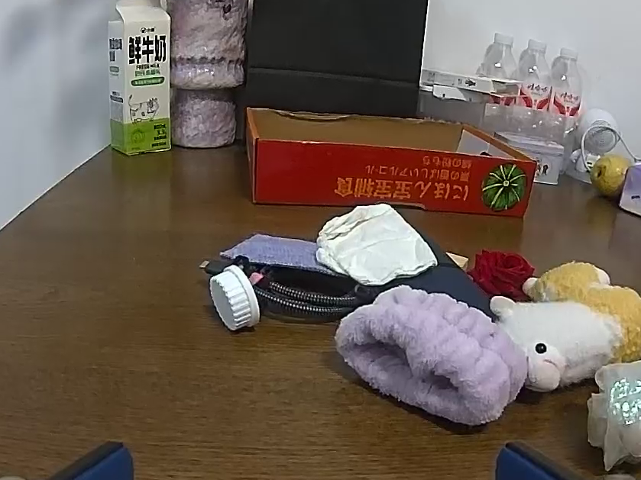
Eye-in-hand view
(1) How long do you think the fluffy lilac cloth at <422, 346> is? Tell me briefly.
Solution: About 0.098 metres, I think.
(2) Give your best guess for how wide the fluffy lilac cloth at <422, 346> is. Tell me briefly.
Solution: Probably around 0.061 metres.
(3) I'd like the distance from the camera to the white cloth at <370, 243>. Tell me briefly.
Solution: 0.408 metres from the camera.
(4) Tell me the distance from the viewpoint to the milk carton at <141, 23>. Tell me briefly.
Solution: Depth: 0.690 metres.
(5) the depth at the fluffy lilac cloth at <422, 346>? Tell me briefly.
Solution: Its depth is about 0.279 metres.
